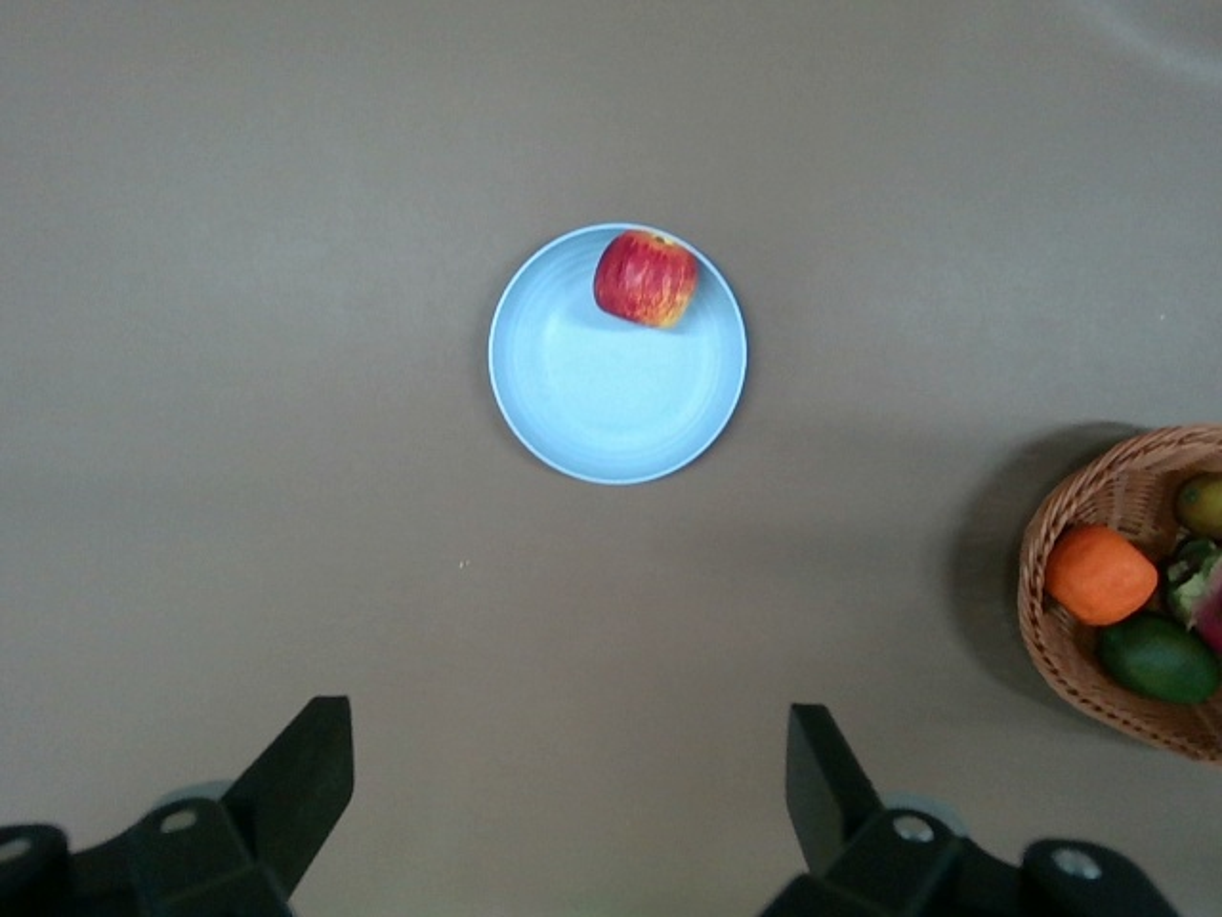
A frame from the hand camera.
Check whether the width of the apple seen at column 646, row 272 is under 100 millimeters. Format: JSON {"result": true}
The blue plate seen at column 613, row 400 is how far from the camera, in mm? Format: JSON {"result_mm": 594}
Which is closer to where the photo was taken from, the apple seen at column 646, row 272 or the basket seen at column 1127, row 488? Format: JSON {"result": "apple"}
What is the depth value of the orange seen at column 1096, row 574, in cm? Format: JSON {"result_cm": 54.4}
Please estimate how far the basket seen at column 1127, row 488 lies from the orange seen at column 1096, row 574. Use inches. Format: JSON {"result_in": 3.8}
